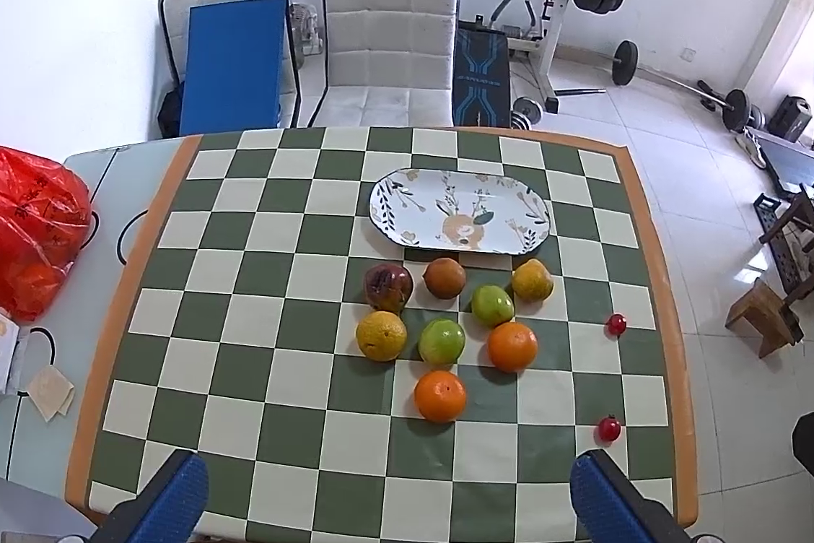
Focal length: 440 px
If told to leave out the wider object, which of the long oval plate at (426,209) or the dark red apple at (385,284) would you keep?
The dark red apple.
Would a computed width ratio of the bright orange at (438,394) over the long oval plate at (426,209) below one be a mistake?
No.
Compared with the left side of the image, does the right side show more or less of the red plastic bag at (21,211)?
Less.
